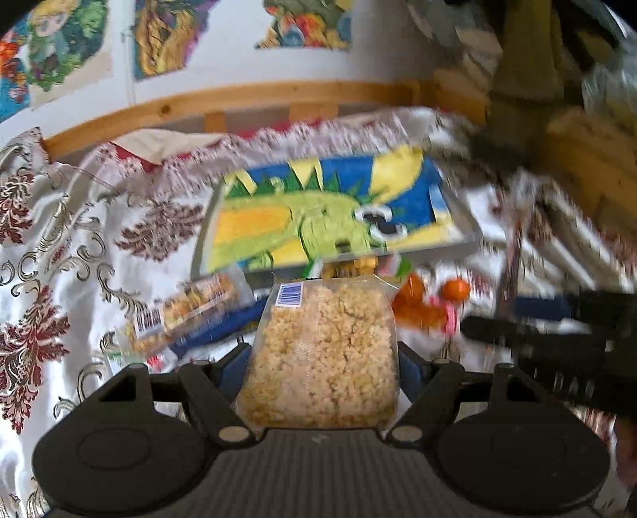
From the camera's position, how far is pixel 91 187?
15.94 inches

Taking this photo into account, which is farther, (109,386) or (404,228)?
(404,228)

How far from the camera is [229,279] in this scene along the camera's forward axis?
285 millimetres

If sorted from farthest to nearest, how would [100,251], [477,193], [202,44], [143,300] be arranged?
[202,44]
[477,193]
[100,251]
[143,300]

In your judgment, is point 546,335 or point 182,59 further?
point 182,59

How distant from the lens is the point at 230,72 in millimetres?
534

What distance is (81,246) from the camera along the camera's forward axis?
12.88 inches

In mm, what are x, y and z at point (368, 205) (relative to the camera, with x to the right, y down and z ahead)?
(71, -106, 429)

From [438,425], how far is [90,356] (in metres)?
0.33

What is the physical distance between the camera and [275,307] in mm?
158

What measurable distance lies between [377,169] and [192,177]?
35.7 cm

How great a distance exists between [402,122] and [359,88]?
147mm

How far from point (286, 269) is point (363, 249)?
107 mm

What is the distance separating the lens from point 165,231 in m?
0.42

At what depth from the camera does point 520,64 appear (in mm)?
265

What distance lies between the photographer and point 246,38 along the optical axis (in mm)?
491

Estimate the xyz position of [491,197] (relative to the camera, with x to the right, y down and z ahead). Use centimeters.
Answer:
(26.8, -12.5, 39.8)
